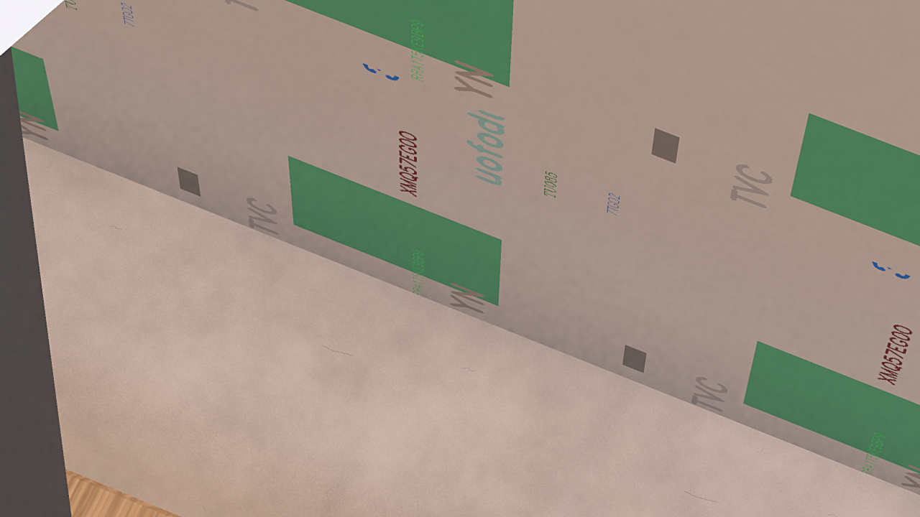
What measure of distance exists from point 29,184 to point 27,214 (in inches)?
50.82

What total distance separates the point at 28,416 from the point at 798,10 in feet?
2.759

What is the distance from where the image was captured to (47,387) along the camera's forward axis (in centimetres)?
55.4

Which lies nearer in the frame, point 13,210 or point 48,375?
point 13,210

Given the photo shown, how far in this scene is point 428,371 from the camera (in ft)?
5.716

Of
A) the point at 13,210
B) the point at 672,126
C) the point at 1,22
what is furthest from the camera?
the point at 672,126

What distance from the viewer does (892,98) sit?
4.522ft

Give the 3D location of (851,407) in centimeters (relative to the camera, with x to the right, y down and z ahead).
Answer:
(18.4, 7.0, 165.9)

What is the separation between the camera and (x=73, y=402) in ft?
5.688

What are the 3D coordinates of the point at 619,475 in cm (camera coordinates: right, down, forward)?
(7.8, 10.6, 172.1)

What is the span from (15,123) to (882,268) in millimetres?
1068

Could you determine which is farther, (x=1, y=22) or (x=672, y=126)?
(x=672, y=126)

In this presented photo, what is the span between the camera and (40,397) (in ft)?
1.798

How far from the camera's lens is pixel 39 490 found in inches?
22.30

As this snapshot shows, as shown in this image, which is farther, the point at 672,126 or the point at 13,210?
the point at 672,126

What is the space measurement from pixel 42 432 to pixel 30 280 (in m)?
0.049

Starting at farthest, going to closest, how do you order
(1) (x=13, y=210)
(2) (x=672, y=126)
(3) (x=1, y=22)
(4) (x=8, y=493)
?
(2) (x=672, y=126)
(4) (x=8, y=493)
(1) (x=13, y=210)
(3) (x=1, y=22)

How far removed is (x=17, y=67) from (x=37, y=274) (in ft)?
3.965

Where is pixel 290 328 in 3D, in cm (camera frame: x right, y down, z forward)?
(-8.4, 3.5, 175.1)

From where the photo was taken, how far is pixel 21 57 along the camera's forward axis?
1.702 metres

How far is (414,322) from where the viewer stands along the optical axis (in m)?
1.753

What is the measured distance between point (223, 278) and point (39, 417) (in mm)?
1211

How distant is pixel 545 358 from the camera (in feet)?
5.727
